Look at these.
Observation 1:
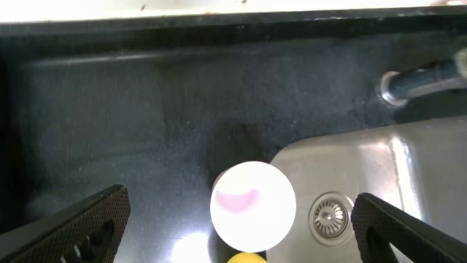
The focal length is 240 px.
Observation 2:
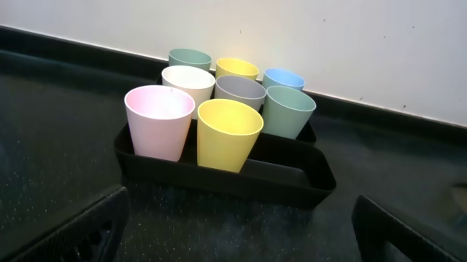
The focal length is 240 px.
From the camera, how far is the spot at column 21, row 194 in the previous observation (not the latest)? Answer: 24.3 centimeters
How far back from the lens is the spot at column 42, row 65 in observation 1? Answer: 26.2 centimeters
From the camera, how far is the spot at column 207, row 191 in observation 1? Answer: 28.5 centimeters
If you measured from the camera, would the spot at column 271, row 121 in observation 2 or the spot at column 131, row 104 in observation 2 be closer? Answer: the spot at column 131, row 104 in observation 2
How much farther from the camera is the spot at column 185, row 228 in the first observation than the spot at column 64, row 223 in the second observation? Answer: 20.6 centimeters
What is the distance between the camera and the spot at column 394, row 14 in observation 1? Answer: 32.9 centimeters
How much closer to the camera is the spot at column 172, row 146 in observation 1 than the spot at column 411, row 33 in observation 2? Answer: 14.9 centimeters
